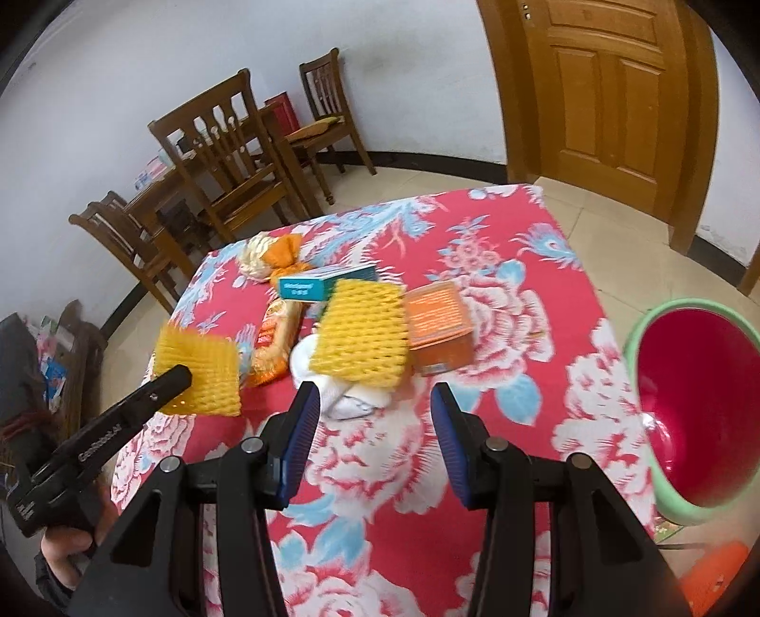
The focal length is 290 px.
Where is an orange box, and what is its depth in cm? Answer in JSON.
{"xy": [439, 322], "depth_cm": 19.2}
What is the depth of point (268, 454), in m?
0.073
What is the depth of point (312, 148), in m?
1.426
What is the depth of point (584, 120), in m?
0.862
